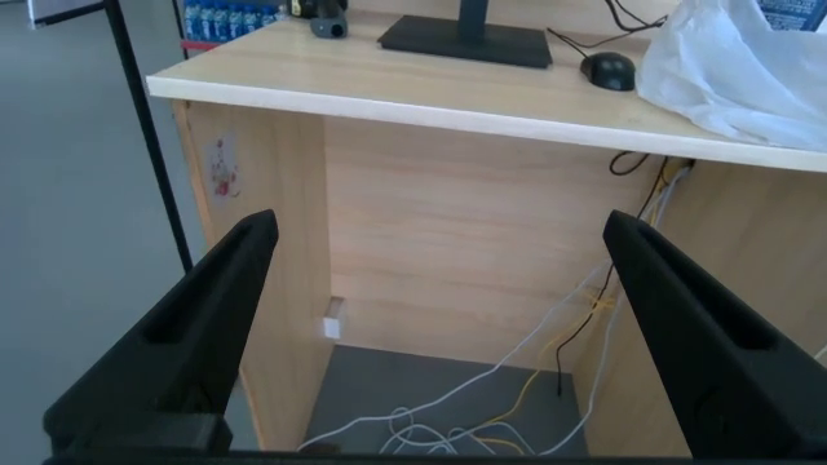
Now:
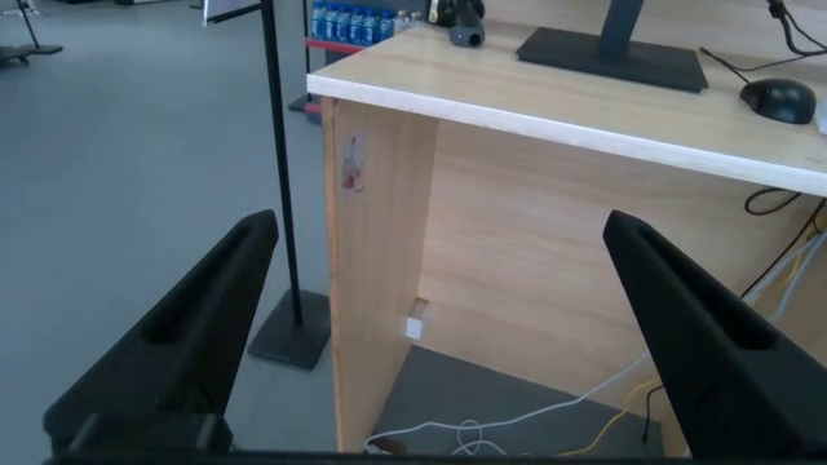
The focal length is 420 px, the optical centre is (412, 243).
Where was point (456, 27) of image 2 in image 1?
[317, 19]
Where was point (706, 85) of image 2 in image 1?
[551, 61]
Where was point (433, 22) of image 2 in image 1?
[297, 15]
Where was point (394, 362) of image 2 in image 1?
[316, 365]
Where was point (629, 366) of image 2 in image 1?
[537, 326]
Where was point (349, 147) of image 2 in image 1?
[216, 151]
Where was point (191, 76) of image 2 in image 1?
[47, 89]
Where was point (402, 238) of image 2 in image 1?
[302, 239]
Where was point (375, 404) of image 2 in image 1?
[301, 412]
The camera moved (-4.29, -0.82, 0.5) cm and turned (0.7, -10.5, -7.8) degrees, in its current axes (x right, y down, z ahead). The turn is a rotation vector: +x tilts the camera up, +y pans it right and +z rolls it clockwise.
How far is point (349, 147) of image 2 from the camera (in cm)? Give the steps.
Same point in image 1: (216, 151)
Lens distortion: small
Without the rotation = (216, 151) rotated by (-0.7, 10.5, 7.8) degrees = (316, 143)
Disparity in x = 316 - 349 = -33 px
Pixels from centre = 316 - 412 = -96 px
Depth = (focal length × move right - pixels from centre × move ahead) / disparity = (420 × (-4.29) - (-96) × 0.5) / (-33) = (-1801.8 - (-48)) / (-33) = -1753.8 / (-33) = 53.1 cm
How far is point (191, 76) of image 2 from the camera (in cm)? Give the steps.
Same point in image 1: (47, 89)
Lens distortion: small
Without the rotation = (47, 89) rotated by (-0.7, 10.5, 7.8) degrees = (185, 76)
Disparity in x = 185 - 191 = -6 px, too small to triangulate
Estimated depth ≈ 274.2 cm
